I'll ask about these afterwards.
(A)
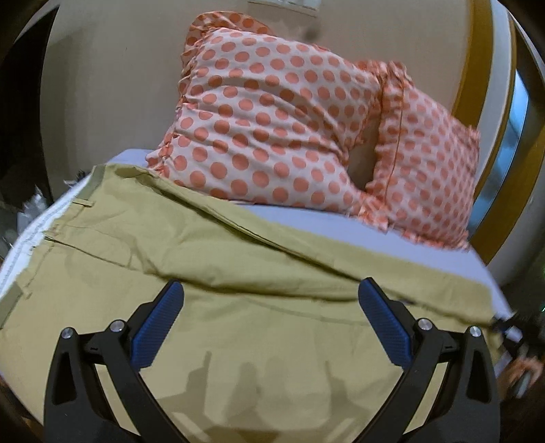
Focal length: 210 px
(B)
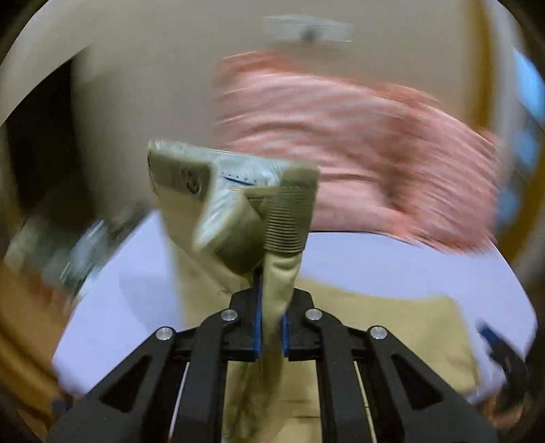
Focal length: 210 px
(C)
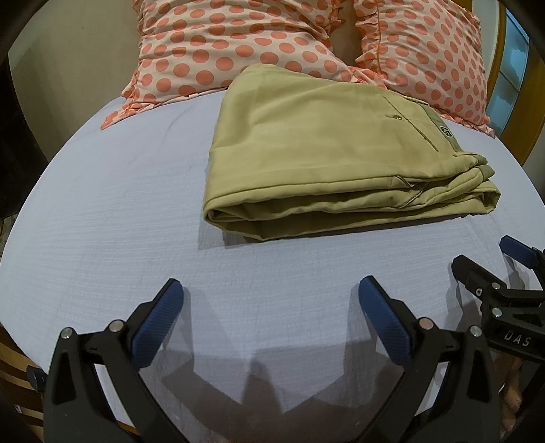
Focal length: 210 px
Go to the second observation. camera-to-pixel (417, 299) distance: 28.6 cm
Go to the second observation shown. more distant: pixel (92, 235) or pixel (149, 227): pixel (92, 235)
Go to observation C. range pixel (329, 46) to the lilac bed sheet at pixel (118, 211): 52.7 cm
